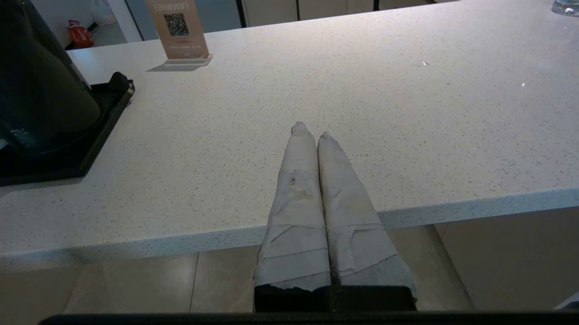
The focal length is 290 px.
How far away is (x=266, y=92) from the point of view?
0.51 metres

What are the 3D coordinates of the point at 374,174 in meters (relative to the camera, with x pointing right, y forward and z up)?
(0.102, 0.356, -0.014)

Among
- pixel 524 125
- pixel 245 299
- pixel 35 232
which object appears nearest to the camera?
pixel 35 232

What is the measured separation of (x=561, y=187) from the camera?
0.32 meters

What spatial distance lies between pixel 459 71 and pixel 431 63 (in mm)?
51

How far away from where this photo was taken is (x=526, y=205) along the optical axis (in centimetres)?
33.3

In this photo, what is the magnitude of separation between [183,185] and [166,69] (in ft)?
1.16

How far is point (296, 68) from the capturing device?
562 millimetres

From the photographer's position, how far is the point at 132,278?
113.1 cm

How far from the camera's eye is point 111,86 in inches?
20.72

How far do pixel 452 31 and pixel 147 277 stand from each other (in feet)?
4.17

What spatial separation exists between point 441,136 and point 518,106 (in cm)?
14.0

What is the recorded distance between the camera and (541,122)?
1.290ft

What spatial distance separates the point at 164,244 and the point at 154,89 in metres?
0.35

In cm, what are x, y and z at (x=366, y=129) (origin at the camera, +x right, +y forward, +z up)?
(10.7, 41.7, 4.8)

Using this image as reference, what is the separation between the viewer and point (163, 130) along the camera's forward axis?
1.508ft

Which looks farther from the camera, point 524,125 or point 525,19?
point 525,19

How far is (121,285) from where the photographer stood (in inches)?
43.83

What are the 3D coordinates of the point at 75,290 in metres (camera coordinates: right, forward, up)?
(-0.842, 1.119, -0.499)

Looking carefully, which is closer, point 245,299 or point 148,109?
point 148,109

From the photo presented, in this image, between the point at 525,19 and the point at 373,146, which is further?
the point at 525,19

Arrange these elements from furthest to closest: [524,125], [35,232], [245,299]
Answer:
[245,299] > [524,125] > [35,232]

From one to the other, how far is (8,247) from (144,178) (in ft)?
0.52
